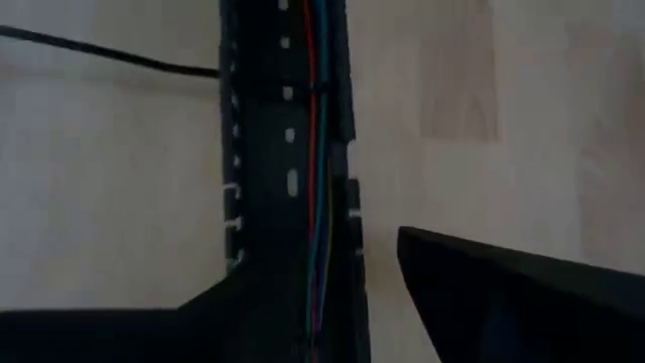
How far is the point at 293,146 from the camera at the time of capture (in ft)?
0.520

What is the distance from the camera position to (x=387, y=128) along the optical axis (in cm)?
17.2

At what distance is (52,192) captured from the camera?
0.160m

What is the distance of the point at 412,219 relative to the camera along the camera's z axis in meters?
0.167

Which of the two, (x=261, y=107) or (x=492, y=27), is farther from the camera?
(x=492, y=27)

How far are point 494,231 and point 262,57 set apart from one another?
148 mm

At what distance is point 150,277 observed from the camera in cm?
15.7

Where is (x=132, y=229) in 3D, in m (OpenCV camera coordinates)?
(-0.095, 0.022, 0.160)

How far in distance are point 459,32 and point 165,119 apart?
164 millimetres

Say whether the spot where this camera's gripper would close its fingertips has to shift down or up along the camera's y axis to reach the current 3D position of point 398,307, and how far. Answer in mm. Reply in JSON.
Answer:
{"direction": "down", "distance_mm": 42}

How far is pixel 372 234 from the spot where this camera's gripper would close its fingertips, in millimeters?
58

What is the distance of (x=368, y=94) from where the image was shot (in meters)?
0.173

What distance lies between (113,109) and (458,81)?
182 millimetres

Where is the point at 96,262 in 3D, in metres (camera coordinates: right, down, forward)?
(-0.111, 0.038, 0.157)

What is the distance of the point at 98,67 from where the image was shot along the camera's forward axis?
0.549 feet

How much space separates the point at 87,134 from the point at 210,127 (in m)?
0.062

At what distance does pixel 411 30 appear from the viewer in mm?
178

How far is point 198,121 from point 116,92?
0.147 ft

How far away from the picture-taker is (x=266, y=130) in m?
0.159

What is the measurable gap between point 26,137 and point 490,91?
242 millimetres

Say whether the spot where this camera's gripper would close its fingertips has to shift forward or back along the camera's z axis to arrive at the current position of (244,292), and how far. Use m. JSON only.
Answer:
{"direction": "back", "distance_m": 0.048}

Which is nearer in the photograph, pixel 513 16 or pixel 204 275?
pixel 204 275

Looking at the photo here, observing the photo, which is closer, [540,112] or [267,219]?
[267,219]

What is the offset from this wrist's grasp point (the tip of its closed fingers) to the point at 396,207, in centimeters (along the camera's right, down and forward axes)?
(2.7, -0.7, 5.8)

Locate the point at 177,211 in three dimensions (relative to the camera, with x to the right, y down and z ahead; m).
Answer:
(-0.073, 0.013, 0.162)
